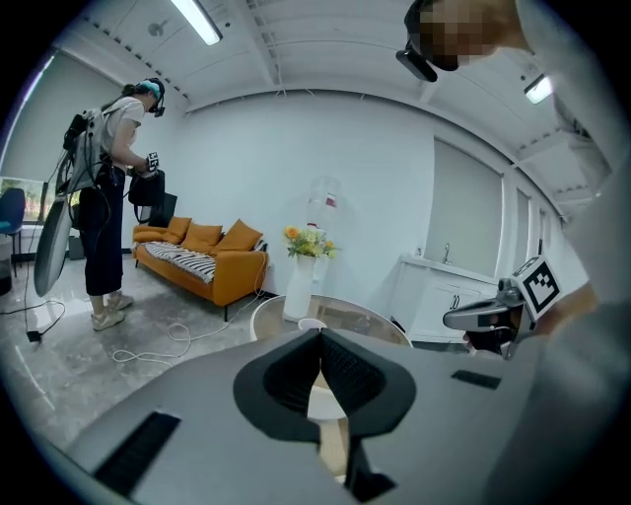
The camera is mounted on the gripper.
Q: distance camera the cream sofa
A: Not in the image
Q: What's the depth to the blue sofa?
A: Not in frame
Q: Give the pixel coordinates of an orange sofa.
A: column 238, row 276
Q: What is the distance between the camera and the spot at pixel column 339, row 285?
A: About 1.51 m
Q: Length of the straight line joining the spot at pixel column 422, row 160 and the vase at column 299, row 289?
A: About 1.89 m
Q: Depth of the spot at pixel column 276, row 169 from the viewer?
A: About 1.52 m
